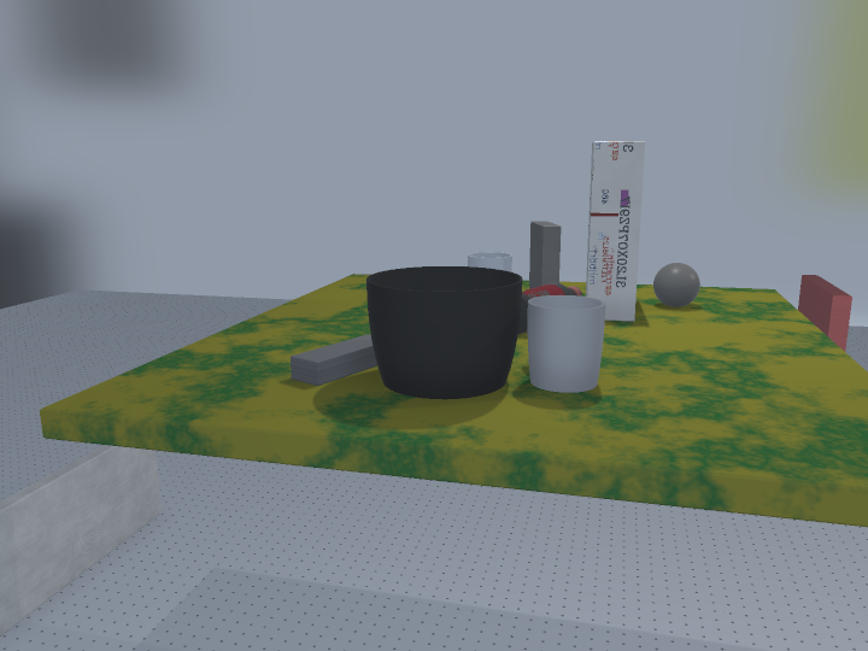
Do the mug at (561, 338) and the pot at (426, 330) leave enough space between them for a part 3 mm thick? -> yep
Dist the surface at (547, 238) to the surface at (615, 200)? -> roughly 130 mm
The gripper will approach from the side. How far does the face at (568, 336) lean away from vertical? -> roughly 2°
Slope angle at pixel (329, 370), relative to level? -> roughly 90°
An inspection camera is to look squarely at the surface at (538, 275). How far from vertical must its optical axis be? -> roughly 90°
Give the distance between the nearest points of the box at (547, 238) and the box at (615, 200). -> roughly 40 mm
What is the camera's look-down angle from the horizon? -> roughly 13°
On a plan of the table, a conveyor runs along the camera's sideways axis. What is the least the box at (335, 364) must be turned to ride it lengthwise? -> roughly 52°
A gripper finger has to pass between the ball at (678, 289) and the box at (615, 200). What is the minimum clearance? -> roughly 34 mm
